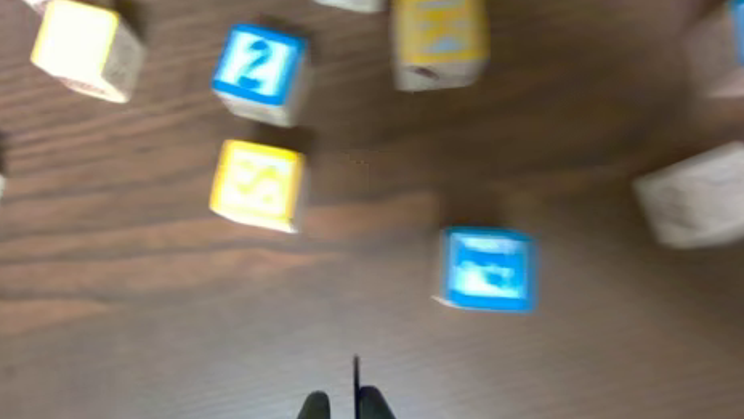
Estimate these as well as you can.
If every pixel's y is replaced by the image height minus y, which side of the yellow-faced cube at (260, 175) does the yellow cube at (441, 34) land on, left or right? Right
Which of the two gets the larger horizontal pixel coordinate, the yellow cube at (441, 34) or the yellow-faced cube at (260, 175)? The yellow cube
